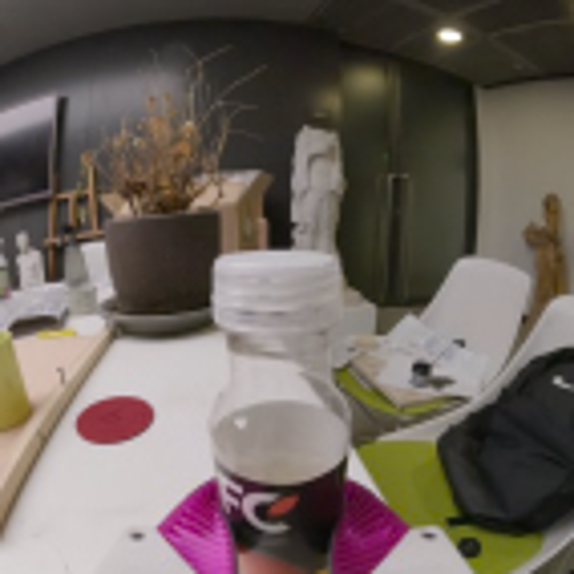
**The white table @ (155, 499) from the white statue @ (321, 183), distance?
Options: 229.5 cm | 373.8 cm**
229.5 cm

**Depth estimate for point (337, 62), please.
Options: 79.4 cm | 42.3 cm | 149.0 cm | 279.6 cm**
279.6 cm

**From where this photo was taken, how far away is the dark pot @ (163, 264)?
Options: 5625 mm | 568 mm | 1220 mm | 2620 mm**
568 mm

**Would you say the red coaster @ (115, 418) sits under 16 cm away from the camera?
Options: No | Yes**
No

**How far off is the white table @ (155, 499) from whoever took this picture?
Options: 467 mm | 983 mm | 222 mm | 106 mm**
222 mm

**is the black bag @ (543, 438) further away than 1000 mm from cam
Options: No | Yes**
No

